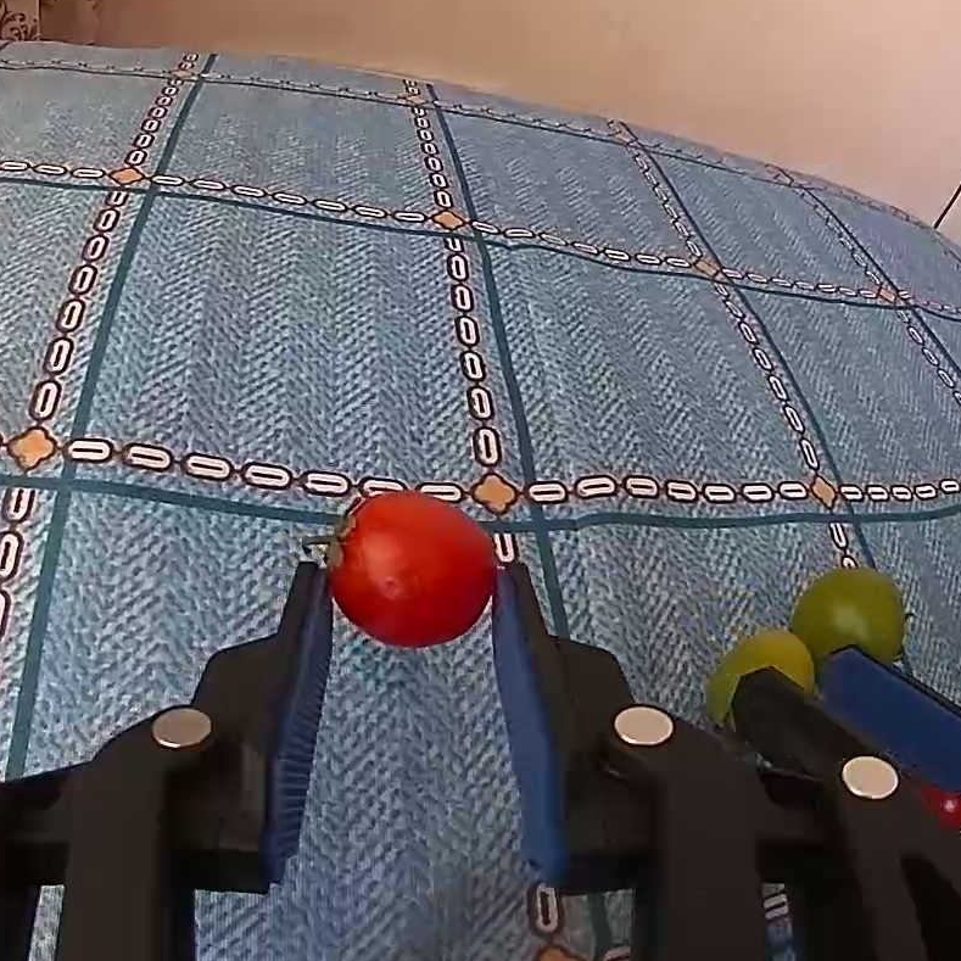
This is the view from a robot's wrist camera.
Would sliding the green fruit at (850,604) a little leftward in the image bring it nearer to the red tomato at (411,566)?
Yes
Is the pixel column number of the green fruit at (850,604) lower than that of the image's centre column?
No
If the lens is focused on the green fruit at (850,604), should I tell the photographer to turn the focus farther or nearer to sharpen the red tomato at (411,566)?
Nearer
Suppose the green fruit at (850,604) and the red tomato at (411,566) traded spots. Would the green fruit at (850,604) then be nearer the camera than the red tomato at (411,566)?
Yes
